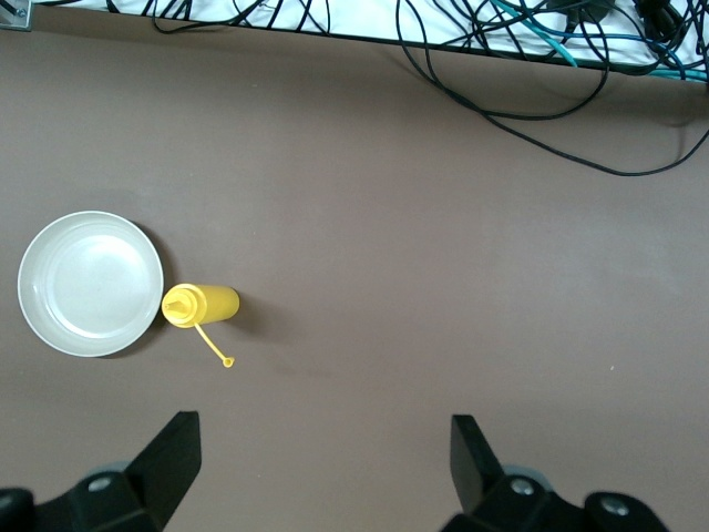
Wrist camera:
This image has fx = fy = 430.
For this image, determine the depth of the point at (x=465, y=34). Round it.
The point at (x=465, y=34) sits about 62 cm away.
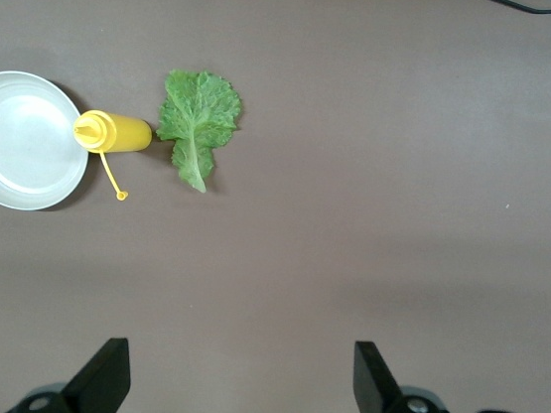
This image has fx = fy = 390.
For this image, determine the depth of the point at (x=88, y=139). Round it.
The point at (x=88, y=139) sits about 42 cm away.
